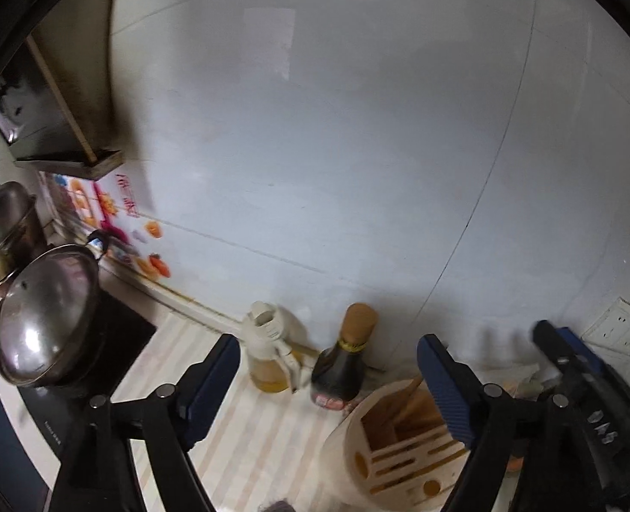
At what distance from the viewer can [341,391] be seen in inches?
12.78

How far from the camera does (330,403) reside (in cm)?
35.5

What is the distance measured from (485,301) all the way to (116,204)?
1.949 feet

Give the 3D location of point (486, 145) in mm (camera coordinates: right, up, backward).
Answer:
(132, 87, -160)

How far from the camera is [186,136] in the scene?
24.8cm

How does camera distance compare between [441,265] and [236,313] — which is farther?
[236,313]

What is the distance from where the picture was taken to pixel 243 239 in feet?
1.040

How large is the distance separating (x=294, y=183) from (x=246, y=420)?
0.370 metres

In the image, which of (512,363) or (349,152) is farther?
(512,363)

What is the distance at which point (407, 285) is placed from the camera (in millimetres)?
276

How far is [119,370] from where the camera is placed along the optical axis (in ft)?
1.229

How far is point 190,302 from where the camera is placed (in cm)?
48.0

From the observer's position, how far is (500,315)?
0.831 ft

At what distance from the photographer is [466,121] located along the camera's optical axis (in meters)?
0.156

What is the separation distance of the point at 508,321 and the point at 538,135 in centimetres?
22.4

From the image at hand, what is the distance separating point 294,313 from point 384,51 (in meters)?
0.340

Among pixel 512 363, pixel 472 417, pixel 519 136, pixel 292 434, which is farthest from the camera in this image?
pixel 292 434

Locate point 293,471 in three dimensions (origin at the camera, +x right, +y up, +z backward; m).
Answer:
(-0.038, -0.331, -0.306)

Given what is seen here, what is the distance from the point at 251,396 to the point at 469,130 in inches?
18.47

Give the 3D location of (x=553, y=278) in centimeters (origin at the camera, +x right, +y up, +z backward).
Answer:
(25.7, -2.3, -19.7)

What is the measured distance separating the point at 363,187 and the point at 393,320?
0.181m

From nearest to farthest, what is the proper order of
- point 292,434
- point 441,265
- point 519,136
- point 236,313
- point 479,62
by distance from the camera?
point 479,62
point 519,136
point 441,265
point 292,434
point 236,313

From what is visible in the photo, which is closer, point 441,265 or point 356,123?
point 356,123
